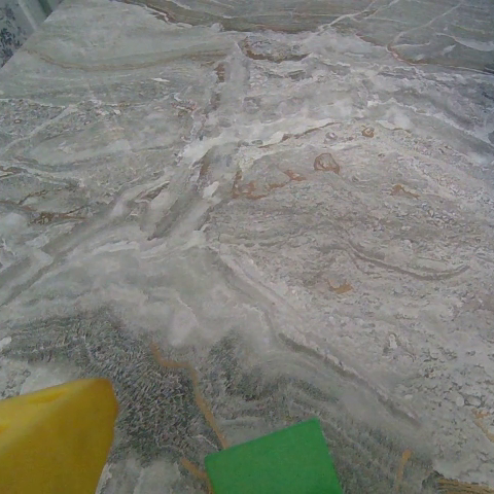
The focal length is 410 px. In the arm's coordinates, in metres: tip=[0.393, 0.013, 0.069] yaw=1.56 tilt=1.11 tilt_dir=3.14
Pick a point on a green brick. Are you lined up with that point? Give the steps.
Green brick: pixel (274, 464)
Going straight down, the gripper lands at: (316, 422)
Gap right in the image ≈ -0.011 m
Gap up in the image ≈ -0.010 m
Image right, in the arm's axes = (cos(yaw), sin(yaw)) = (cos(1.56), sin(1.56)) = (0.011, 1.000)
Image up, in the arm's axes = (-sin(yaw), cos(yaw)) = (-1.000, 0.011)
Move = gap right · image right + gap up · image up = -0.011 · (0.011, 1.000) + (-0.010) · (-1.000, 0.011) = (0.010, -0.011) m
Goal = tip + move = (0.393, 0.013) + (0.010, -0.011) = (0.403, 0.002) m
Distance to move = √(0.010² + (-0.011)²) = 0.015 m
Lined up (within 0.02 m)? 0.015 < 0.02, so yes
